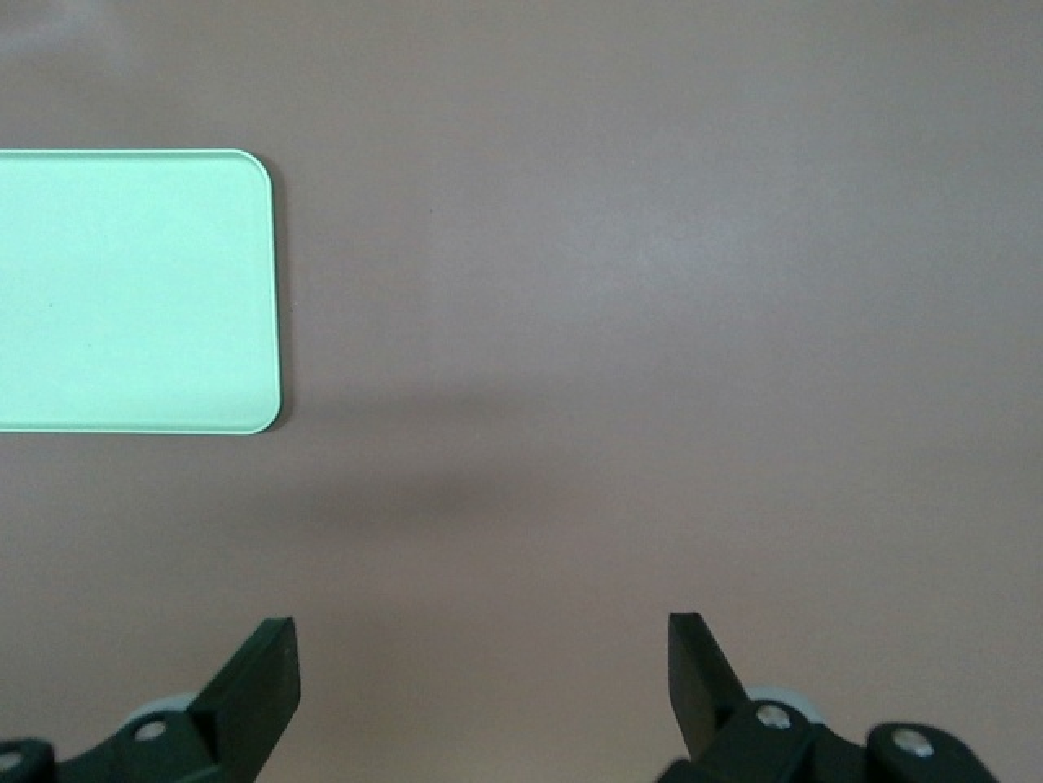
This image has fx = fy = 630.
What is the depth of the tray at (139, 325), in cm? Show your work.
Real span ≈ 26.7 cm
Opposite edges: (140, 150), (140, 431)
Apparent span = 431 - 150 = 281 px
Distance = focal length * real span / apparent span = 630 * 26.7 / 281 = 59.9 cm
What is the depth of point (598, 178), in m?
0.578
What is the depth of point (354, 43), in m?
0.570
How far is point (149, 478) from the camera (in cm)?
63.0
